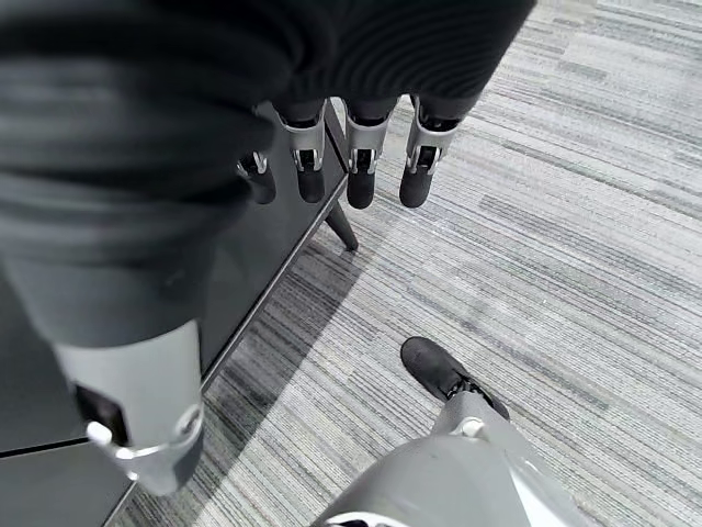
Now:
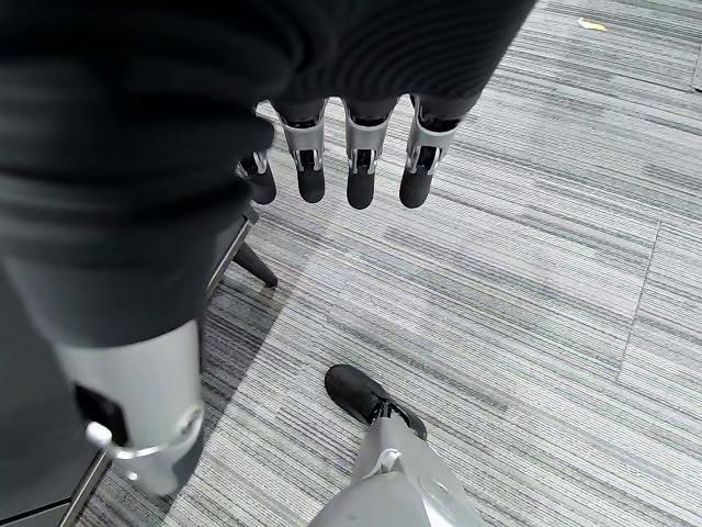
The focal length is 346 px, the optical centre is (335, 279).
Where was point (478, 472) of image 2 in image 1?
[565, 469]
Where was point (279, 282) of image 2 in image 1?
[359, 247]
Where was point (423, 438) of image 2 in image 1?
[508, 420]
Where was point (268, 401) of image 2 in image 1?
[341, 362]
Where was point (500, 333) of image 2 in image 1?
[611, 324]
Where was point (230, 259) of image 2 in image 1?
[323, 219]
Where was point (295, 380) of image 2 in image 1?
[370, 346]
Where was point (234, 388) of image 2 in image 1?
[309, 345]
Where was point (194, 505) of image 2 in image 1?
[266, 448]
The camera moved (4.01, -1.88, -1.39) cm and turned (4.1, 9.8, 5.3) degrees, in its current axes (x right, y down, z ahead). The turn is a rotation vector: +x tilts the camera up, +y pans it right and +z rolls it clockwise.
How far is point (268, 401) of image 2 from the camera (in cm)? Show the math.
Match in image 1: (341, 362)
Lens distortion: small
Without the rotation = (341, 362) rotated by (-4.1, -9.8, -5.3) degrees = (290, 392)
Parallax in x = 290 - 268 = 22 px
Pixels from centre = 290 - 335 = -45 px
Depth = (focal length * move right - pixels from centre * move ahead) / parallax = (346 * 4.01 - (-45) * (-1.39)) / 22 = (1387.46 - 62.55) / 22 = 1324.91 / 22 = 60.2 cm
